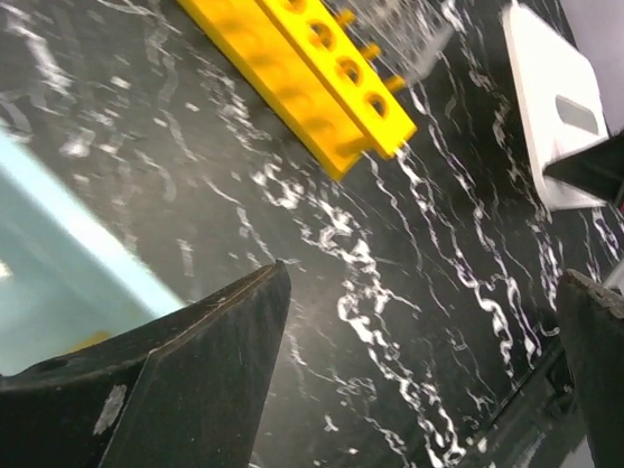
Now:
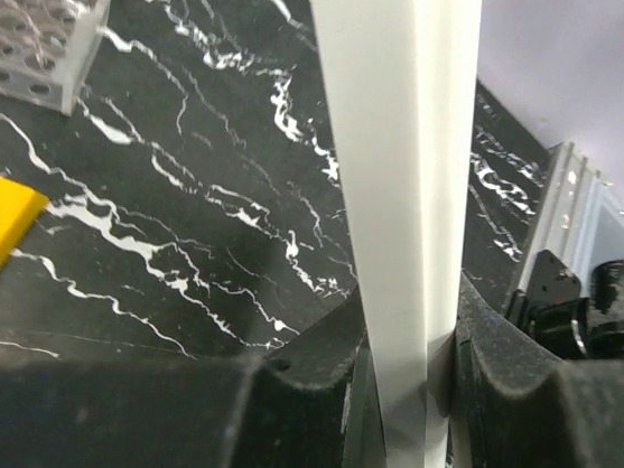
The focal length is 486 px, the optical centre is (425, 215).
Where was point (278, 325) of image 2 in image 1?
[459, 253]
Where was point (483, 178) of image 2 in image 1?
[595, 220]
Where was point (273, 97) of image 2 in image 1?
[496, 112]
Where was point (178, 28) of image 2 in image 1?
[464, 52]
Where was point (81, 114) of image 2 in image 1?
[408, 88]
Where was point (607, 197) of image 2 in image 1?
out of view
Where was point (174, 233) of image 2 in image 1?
[429, 175]
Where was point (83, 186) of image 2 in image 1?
hidden
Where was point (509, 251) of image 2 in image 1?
[593, 275]
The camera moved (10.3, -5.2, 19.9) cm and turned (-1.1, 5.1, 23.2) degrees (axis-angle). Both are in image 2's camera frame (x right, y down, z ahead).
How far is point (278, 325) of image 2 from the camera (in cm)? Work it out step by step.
Same point in image 1: (459, 253)
Lens distortion: small
Without the rotation = (459, 253) rotated by (1.1, -5.1, -23.2) degrees = (427, 236)
Parallax in x = 427 - 278 = 149 px
Pixels from centre = 427 - 425 = 2 px
Depth = (focal length × move right - pixels from centre × move ahead) / parallax = (486 × 10.3 - 2 × 19.9) / 149 = (5005.8 - 39.8) / 149 = 4966 / 149 = 33.3 cm
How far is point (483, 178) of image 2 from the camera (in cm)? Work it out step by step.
Same point in image 1: (595, 220)
Lens distortion: small
Without the rotation = (595, 220) rotated by (1.1, -5.1, -23.2) degrees = (536, 154)
Parallax in x = 536 - 483 = 53 px
Pixels from centre = 536 - 425 = 111 px
Depth = (focal length × move right - pixels from centre × move ahead) / parallax = (486 × 10.3 - 111 × 19.9) / 53 = (5005.8 - 2208.9) / 53 = 2796.9 / 53 = 52.8 cm
